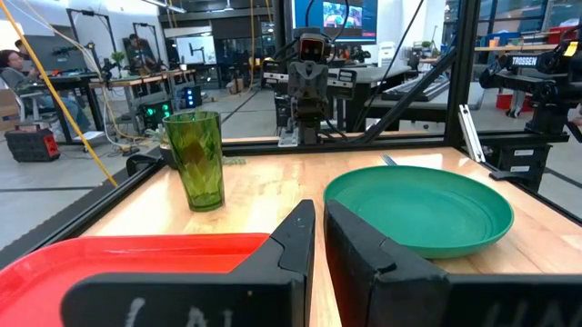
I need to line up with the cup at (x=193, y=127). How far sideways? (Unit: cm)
left by 16.3
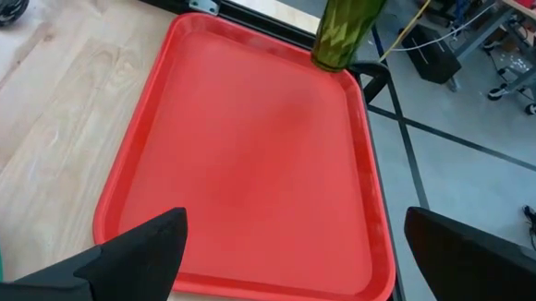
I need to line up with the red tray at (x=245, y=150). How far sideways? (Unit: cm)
left by 4.1
